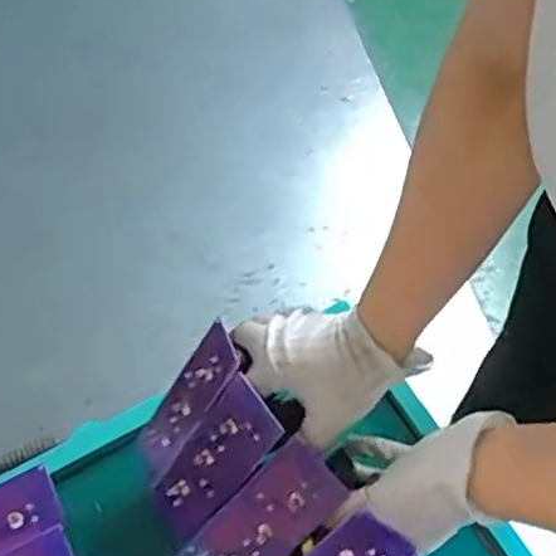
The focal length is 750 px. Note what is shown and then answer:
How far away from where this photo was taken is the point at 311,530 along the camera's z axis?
0.518 metres

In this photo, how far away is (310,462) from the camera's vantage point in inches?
20.55

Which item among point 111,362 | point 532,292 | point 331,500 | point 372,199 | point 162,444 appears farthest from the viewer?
point 372,199

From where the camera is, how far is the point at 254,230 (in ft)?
4.834

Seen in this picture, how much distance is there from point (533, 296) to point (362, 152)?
855 mm

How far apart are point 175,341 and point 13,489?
2.593ft

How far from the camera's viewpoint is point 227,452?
1.777 ft

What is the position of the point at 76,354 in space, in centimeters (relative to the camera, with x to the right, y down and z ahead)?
(-37.5, 14.1, 140.1)

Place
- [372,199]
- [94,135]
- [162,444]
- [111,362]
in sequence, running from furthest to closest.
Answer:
[94,135] > [372,199] > [111,362] > [162,444]

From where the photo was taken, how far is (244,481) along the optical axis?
53.6 cm

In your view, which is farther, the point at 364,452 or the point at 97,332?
the point at 97,332

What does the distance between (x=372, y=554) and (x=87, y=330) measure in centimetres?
101.0

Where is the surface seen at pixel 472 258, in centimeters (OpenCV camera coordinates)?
(12.9, -1.3, 50.0)

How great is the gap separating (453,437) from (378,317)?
91mm

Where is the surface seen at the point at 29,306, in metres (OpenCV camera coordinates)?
(-0.478, 0.054, 1.447)

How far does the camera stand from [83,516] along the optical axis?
63.2 centimetres

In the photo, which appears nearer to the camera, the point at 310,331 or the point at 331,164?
the point at 310,331

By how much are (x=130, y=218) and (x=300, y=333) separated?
3.337ft

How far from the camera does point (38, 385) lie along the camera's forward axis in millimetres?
1383

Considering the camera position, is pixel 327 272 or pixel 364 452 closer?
pixel 364 452

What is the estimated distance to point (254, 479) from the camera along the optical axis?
53.3cm

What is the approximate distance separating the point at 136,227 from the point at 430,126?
3.528ft

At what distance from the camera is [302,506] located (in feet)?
1.712
